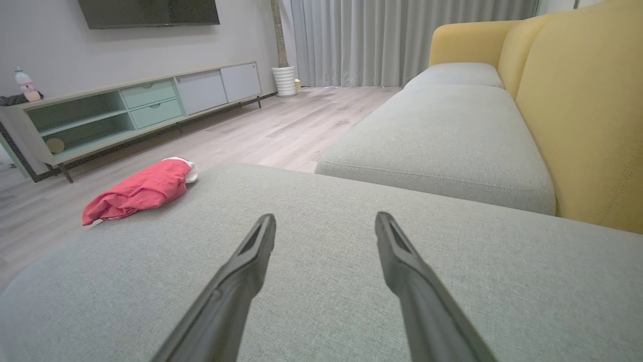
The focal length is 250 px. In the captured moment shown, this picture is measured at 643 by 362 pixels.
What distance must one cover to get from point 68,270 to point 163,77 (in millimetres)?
2116

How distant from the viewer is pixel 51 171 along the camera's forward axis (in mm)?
1671

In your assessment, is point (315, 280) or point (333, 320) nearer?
point (333, 320)

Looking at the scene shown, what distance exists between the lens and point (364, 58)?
11.640 feet

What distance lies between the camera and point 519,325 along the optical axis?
0.213 m

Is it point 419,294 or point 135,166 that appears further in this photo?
point 135,166

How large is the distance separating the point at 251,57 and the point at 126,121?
1897 millimetres

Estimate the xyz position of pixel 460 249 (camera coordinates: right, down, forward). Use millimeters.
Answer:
(168, 58, 296)

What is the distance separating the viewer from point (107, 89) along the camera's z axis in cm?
165.5

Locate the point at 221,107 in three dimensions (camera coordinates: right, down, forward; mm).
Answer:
(-1019, -956, 2515)

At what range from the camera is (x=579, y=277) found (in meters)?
0.248

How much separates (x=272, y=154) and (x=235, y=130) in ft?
2.604

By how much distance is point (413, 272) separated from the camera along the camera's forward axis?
0.255 ft

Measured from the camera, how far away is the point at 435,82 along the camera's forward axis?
57.81 inches

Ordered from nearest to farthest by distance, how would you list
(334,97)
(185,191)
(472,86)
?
(185,191), (472,86), (334,97)

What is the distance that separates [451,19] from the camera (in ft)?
9.499

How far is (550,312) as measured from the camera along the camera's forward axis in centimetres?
21.9

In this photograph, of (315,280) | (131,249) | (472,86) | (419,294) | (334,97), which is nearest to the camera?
(419,294)

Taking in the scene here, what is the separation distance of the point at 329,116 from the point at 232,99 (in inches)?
42.29

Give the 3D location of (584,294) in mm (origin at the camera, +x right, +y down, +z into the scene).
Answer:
(261, 93, 231)

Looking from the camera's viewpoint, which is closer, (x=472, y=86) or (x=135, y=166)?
(x=472, y=86)

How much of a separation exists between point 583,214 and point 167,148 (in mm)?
2414

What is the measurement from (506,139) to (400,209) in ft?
1.598
